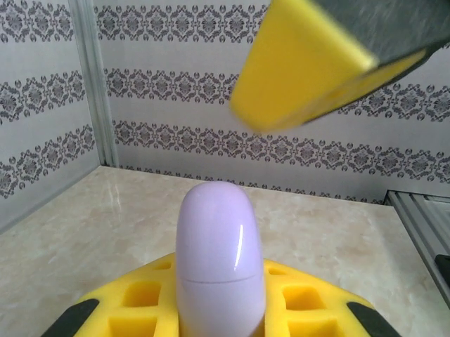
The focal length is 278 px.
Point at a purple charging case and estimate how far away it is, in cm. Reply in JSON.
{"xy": [220, 260], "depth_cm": 5.6}
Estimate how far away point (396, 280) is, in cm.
40.2
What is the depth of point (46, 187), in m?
0.608
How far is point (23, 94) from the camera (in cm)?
52.9
